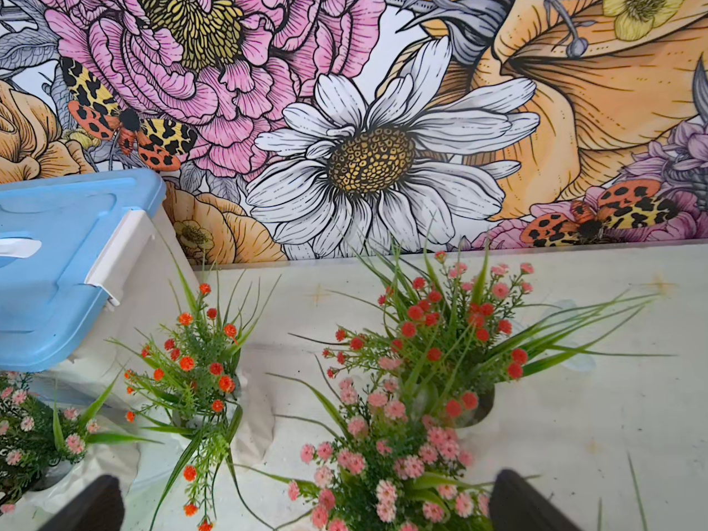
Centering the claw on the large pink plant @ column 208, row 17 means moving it 8.9 cm left and 13.2 cm up.
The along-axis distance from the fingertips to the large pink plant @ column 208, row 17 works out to 34.6 cm.
